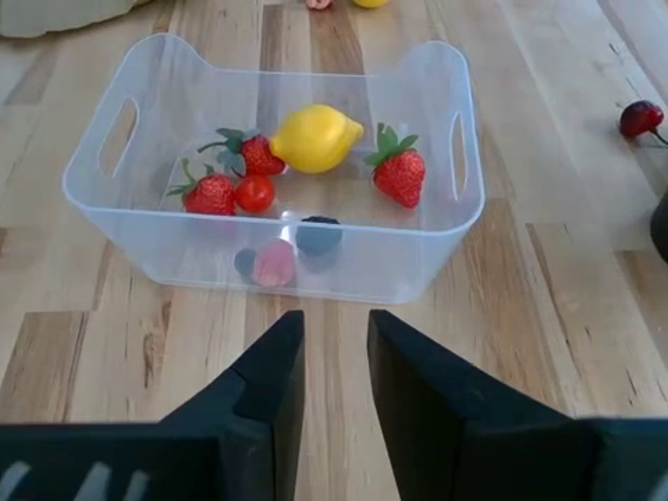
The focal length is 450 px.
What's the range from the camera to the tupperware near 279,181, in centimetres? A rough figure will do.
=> About 31 cm from the camera.
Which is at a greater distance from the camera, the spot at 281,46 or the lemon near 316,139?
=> the spot at 281,46
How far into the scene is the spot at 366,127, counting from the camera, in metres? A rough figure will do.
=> The spot at 366,127 sits about 0.35 m away.
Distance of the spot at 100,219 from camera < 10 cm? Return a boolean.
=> false
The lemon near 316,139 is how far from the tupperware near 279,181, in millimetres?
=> Straight line: 49 mm.
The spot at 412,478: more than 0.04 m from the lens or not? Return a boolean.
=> true
